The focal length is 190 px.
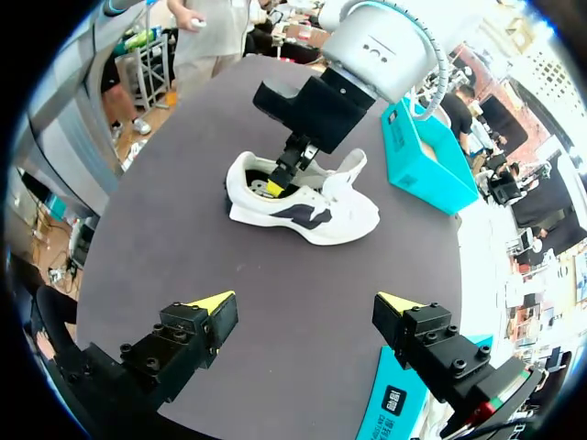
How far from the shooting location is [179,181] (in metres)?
0.322

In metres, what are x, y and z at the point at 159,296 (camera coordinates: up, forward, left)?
(-0.120, 0.239, 0.247)

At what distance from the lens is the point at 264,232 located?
0.340 meters

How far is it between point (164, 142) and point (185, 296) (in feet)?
1.176

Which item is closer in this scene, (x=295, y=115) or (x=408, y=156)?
(x=295, y=115)

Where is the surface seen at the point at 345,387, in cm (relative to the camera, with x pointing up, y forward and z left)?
(-30.7, 26.5, -7.3)

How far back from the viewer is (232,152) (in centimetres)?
38.3

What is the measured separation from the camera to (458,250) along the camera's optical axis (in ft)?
1.629

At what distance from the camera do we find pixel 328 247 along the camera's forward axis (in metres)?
0.365

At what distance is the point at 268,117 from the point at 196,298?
0.460m

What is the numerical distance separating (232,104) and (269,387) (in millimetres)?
667

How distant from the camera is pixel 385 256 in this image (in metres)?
0.396

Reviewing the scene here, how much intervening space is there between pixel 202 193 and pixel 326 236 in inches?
9.80

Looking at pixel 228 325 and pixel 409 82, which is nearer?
pixel 228 325

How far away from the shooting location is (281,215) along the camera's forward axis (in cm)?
30.5

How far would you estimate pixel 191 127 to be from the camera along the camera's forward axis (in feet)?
1.240

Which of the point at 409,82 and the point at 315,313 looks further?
the point at 315,313

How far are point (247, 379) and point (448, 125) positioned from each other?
80.82 inches

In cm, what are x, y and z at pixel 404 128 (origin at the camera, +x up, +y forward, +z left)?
(28.1, 45.9, -28.3)

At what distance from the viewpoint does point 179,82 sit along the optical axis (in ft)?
2.091

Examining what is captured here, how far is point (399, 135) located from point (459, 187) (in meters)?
0.234

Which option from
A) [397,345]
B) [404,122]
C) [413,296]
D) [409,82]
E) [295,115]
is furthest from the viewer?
[404,122]

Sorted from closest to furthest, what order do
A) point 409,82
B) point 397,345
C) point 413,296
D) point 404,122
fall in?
point 397,345, point 409,82, point 413,296, point 404,122
